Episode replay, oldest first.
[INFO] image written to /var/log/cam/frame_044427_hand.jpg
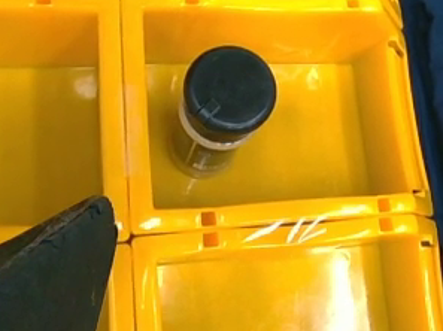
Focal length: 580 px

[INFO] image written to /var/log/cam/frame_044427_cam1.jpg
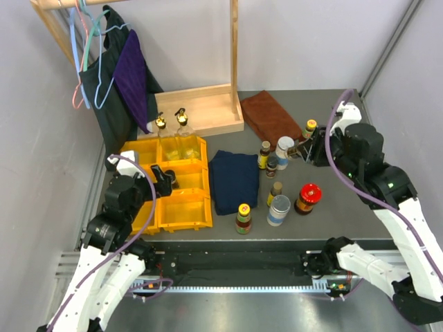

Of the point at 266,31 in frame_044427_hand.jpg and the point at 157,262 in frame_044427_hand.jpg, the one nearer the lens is the point at 157,262 in frame_044427_hand.jpg.
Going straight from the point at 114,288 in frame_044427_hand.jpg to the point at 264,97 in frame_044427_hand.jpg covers 0.10 m.
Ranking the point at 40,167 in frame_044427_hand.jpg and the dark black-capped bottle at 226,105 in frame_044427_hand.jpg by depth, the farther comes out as the point at 40,167 in frame_044427_hand.jpg.
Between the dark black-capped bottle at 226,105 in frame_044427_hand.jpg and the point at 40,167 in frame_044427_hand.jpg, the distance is 0.13 m.
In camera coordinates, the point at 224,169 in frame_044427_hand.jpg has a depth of 0.35 m.
